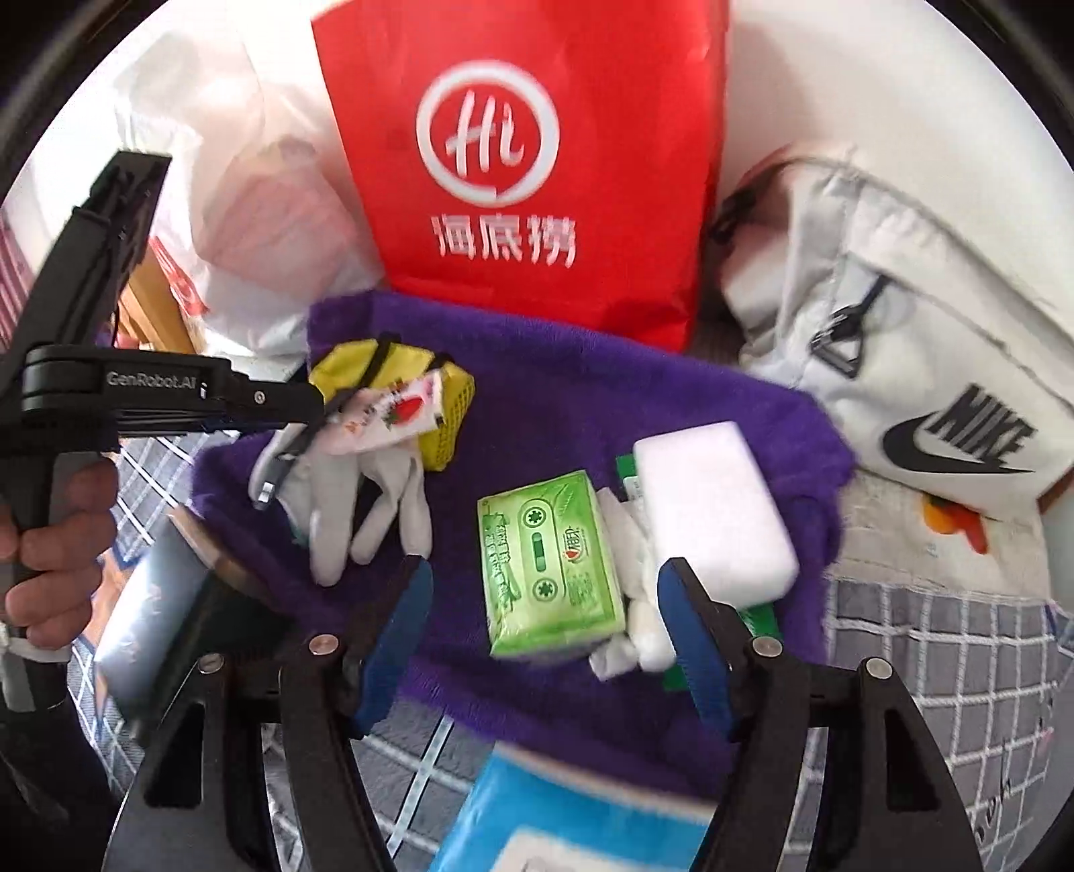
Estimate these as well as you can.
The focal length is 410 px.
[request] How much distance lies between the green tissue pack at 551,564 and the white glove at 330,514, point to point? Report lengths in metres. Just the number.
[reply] 0.107
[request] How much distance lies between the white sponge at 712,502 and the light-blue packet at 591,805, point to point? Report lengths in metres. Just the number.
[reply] 0.119
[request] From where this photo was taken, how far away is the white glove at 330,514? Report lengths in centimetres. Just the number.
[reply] 17.7
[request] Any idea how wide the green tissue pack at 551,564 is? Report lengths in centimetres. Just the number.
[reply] 5.4
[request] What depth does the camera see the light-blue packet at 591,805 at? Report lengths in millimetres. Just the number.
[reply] 89
